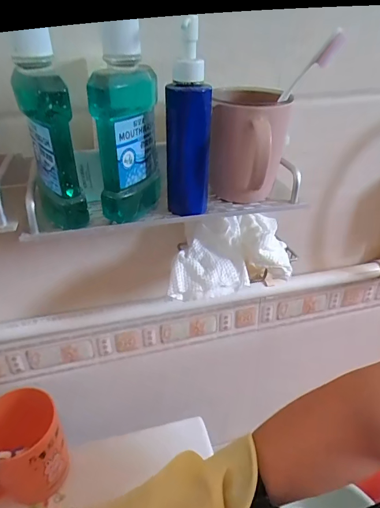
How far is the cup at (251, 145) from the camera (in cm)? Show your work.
Edges: (251, 87), (251, 202)
Physical span ≈ 12.7 cm
Span in pixels = 202 − 87 = 115 px
Focal length ≈ 370 px
Depth = focal length × physical span ÷ span in pixels = 370 × 12.7 ÷ 115 = 40.9 cm
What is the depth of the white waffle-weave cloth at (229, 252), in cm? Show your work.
Edges: (167, 290), (289, 258)
Physical span ≈ 15.4 cm
Span in pixels = √((289 − 167)² + (290 − 258)²) = 126 px
Depth = focal length × physical span ÷ span in pixels = 370 × 15.4 ÷ 126 = 45.2 cm
